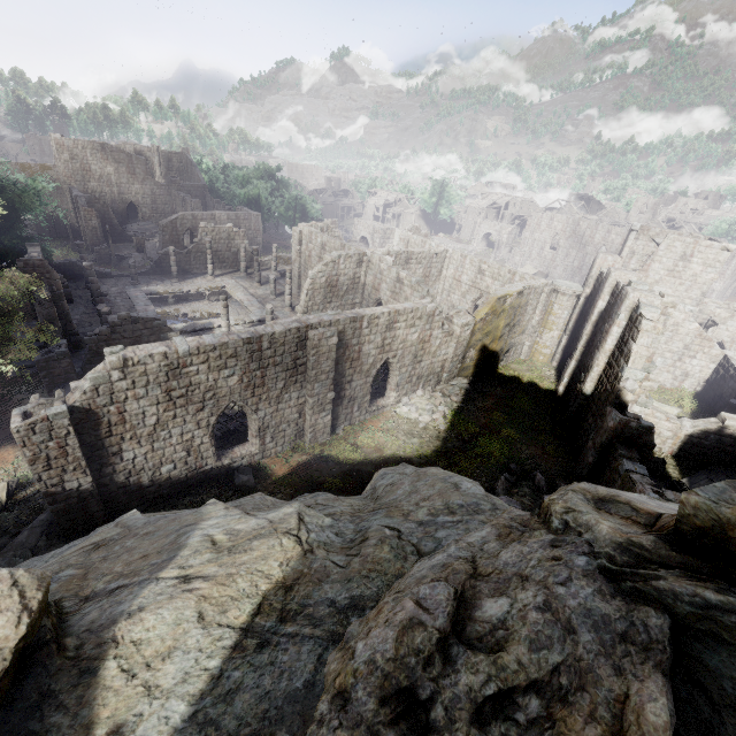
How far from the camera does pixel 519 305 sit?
2561 centimetres

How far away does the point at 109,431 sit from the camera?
40.4ft

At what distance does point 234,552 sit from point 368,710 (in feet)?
8.87

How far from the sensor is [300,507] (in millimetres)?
5082

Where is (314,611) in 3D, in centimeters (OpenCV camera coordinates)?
(-54, 244, 370)

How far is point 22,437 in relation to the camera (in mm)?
10508

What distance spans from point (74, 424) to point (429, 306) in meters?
15.7

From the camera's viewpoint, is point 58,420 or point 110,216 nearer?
point 58,420

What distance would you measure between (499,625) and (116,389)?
13.0 meters

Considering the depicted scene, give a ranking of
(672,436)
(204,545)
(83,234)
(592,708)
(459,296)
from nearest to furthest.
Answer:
(592,708) < (204,545) < (672,436) < (459,296) < (83,234)

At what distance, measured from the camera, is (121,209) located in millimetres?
58719

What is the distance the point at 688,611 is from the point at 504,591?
1.04 meters

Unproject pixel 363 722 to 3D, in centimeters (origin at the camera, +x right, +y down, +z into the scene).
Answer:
(-2, 184, 191)

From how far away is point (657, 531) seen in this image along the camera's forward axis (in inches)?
110

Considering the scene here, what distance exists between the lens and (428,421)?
20.9m

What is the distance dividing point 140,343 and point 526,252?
65.8 metres

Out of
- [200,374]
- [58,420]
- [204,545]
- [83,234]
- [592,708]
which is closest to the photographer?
[592,708]

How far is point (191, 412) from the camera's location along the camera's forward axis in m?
13.9

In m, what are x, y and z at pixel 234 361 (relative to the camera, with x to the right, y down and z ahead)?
(-5.09, -0.24, 13.99)

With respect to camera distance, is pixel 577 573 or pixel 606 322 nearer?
pixel 577 573

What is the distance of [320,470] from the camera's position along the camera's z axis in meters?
17.1

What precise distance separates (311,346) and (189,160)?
69.8 m

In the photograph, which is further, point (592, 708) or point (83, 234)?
point (83, 234)
